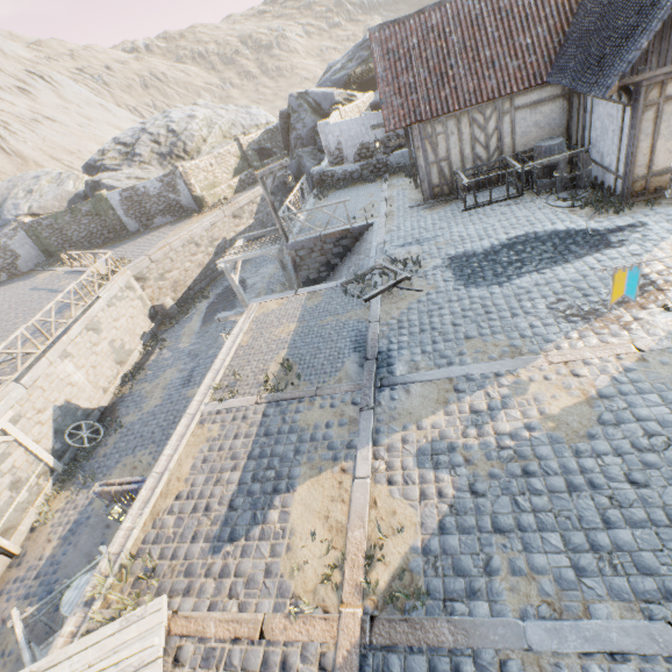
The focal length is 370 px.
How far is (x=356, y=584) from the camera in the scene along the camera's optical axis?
483 centimetres

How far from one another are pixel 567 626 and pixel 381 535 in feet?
7.27

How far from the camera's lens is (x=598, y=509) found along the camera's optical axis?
182 inches

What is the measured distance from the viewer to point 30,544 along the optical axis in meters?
11.7

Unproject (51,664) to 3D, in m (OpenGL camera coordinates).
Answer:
(-3.77, -4.37, -5.15)

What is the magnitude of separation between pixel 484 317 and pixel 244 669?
723cm

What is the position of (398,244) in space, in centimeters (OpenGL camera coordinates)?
(215, 312, -1257)

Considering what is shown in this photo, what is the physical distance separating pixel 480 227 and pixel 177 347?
15036 millimetres

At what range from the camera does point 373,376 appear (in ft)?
25.5

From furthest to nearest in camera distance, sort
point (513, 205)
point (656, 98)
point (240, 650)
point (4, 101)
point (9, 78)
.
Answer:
point (9, 78), point (4, 101), point (513, 205), point (656, 98), point (240, 650)

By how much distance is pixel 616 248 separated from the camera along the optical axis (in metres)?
8.65

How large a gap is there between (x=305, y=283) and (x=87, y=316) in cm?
968

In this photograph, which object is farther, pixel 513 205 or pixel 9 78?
pixel 9 78

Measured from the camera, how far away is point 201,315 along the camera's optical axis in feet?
68.9

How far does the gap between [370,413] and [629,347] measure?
4.73 m

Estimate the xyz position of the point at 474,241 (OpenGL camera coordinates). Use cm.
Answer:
(423, 288, -1109)

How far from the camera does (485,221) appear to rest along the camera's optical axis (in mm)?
11912

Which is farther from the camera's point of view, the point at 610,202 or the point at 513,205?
the point at 513,205

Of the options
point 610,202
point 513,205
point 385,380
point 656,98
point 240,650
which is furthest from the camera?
point 513,205

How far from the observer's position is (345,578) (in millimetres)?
4921

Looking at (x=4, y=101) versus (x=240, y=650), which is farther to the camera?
(x=4, y=101)

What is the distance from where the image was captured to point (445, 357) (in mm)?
7611

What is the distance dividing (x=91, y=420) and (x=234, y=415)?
10.7 meters
